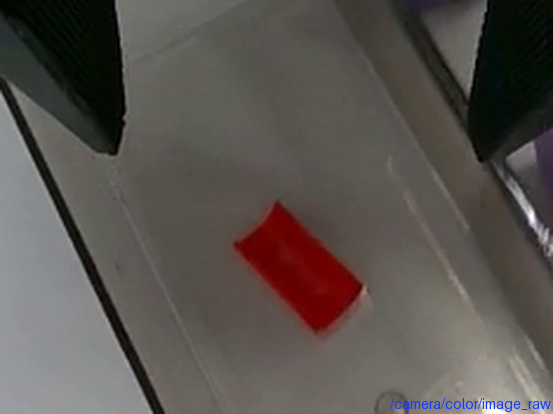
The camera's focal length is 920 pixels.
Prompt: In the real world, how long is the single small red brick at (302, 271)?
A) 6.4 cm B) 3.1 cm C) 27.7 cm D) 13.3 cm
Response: B

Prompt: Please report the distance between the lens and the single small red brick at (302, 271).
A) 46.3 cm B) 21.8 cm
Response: B

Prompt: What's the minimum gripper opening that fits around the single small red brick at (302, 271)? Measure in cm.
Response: 1.6 cm.

